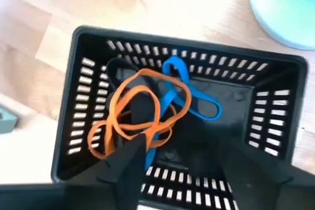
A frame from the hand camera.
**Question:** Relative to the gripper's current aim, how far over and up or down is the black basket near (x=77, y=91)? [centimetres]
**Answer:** 7.7 cm left and 1.6 cm up.

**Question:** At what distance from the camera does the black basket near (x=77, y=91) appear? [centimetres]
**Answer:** 14.6 cm.

